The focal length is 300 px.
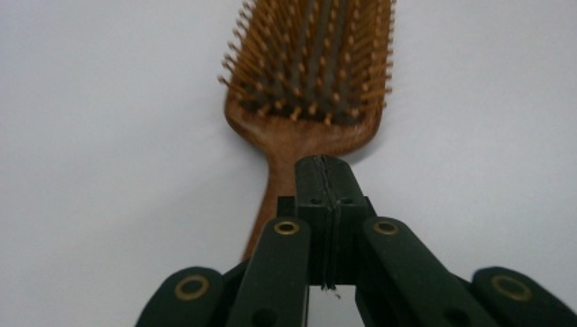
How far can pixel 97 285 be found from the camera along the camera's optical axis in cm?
13.5

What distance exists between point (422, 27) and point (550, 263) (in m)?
0.148

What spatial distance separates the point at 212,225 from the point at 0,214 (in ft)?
0.364

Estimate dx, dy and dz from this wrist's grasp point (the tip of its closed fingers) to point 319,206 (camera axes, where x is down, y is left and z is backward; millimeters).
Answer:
(4, 2, 37)

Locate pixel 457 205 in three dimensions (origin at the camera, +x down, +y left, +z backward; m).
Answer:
(0.020, -0.082, -0.143)

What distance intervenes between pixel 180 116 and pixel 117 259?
0.081 metres

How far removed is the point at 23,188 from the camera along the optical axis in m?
0.156

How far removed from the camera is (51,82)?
18.4cm

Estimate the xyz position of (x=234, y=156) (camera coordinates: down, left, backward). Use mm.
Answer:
(-4, 29, -159)

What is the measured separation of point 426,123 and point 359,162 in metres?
0.045

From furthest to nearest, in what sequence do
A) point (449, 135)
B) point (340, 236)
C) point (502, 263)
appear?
point (449, 135), point (502, 263), point (340, 236)

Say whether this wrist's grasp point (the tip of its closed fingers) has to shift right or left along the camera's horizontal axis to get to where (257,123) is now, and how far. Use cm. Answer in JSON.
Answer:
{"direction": "left", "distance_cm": 2.5}

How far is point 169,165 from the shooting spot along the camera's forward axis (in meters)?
0.158

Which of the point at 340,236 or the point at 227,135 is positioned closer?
the point at 340,236

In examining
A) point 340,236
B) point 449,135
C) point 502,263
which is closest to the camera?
point 340,236

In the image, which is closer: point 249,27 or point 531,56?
point 249,27

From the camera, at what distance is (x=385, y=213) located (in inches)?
5.63

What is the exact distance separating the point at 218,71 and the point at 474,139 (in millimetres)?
151

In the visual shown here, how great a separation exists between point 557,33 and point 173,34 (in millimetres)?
245

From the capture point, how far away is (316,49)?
0.485 ft

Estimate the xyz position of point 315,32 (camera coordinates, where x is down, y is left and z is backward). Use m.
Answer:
(-0.068, -0.013, -0.152)

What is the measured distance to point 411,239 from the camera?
0.221ft

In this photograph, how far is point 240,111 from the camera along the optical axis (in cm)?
14.7

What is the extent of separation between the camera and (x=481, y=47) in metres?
0.181

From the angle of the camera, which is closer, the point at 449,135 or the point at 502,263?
the point at 502,263

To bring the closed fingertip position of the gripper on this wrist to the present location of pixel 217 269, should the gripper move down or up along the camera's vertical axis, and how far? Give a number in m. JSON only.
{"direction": "down", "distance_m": 0.041}

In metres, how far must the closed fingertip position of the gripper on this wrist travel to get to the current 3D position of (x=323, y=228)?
0.038
